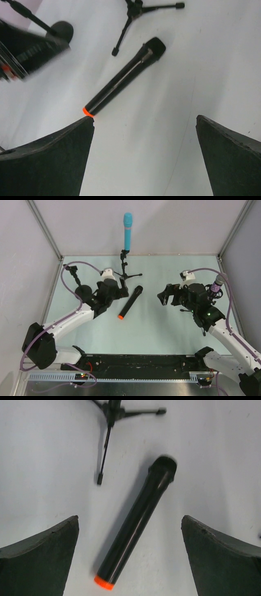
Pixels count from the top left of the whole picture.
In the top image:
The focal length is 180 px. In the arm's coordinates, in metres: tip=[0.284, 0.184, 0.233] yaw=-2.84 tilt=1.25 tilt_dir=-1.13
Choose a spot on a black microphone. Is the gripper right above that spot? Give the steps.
Black microphone: at (124, 77)
Spot straight below the gripper: (187, 141)
Offset right in the picture ≈ -0.124 m
Offset up in the picture ≈ 0.142 m
Picture right, in the arm's axes = (cos(yaw), sin(yaw)) = (cos(-2.84), sin(-2.84)) = (-0.955, -0.297)
Picture up, in the arm's axes = (-sin(yaw), cos(yaw)) = (0.297, -0.955)
Move = offset right * picture right + offset up * picture up = -0.124 * (-0.955, -0.297) + 0.142 * (0.297, -0.955) = (0.161, -0.099) m
Target = tip + move = (0.284, 0.184) + (0.161, -0.099) = (0.445, 0.085) m
Distance to move = sqrt(0.161^2 + (-0.099)^2) = 0.189 m
Lined up (within 0.02 m)? 0.189 >= 0.02, so no
